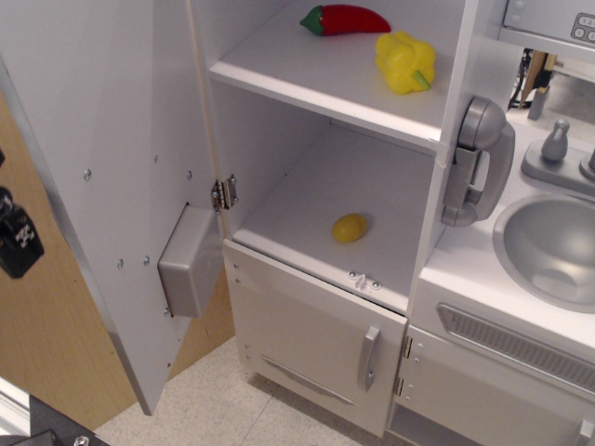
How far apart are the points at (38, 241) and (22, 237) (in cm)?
2.6
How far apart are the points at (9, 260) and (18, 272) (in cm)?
1.6
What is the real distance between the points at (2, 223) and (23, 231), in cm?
1.4
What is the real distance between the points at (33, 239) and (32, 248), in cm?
1.2
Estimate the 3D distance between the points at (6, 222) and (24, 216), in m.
0.019
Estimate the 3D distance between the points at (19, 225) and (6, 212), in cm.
1.7
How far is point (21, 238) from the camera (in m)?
0.341
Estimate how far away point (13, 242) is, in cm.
33.8
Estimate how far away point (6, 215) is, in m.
0.323
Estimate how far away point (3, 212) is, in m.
0.322
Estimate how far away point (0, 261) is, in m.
0.348
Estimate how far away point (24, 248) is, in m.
0.367
